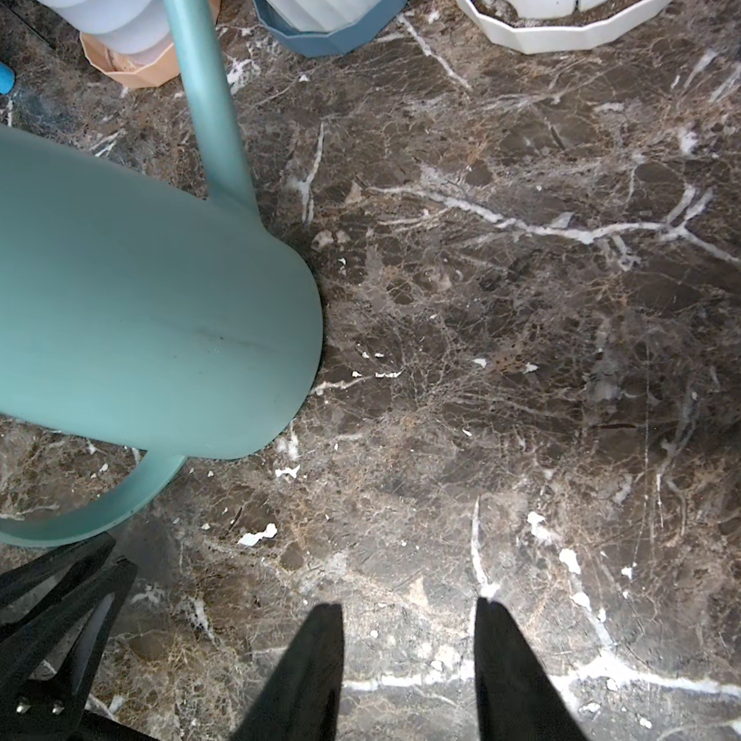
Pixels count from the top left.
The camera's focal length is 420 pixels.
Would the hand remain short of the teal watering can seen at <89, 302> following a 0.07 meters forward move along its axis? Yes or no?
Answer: yes
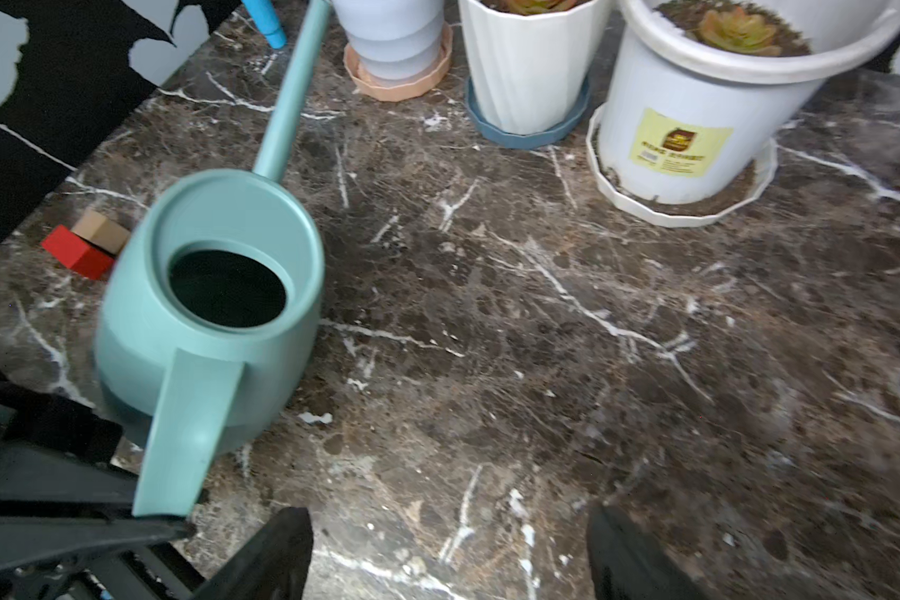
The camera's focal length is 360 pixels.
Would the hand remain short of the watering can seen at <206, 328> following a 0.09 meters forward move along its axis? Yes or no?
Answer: no
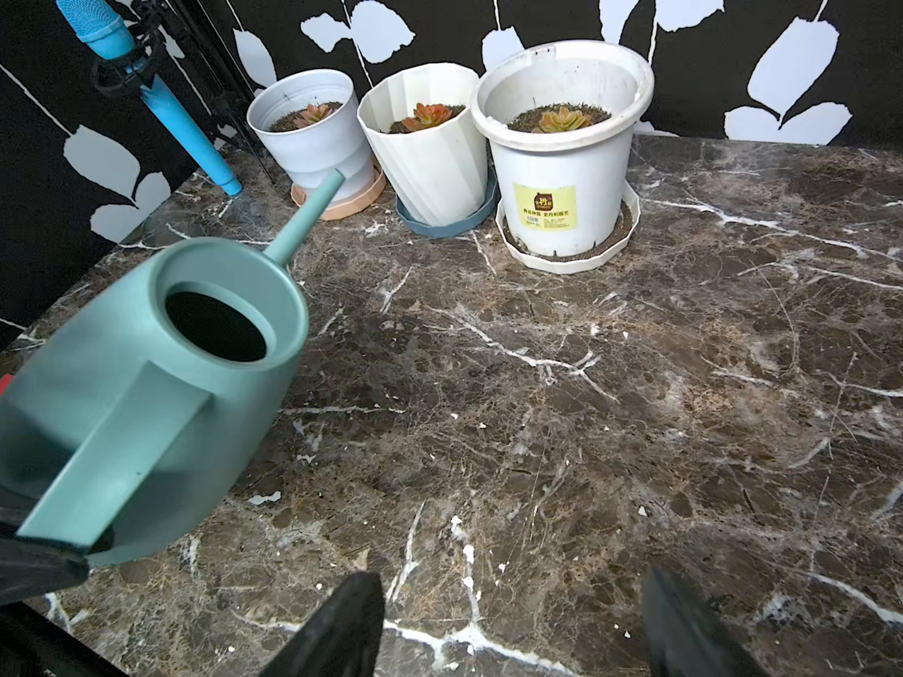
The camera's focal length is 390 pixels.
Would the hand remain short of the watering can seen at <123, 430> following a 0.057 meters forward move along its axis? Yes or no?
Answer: yes
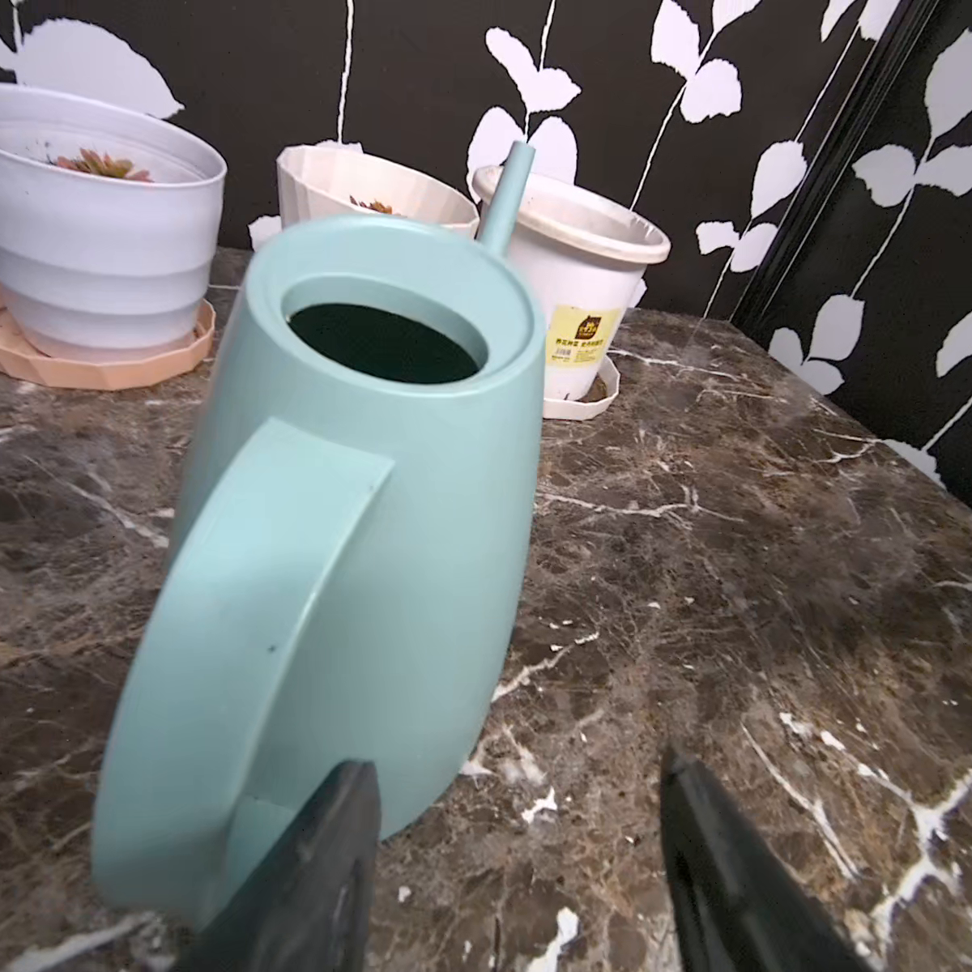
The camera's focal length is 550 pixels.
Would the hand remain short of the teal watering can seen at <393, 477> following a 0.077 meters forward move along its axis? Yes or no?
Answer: no
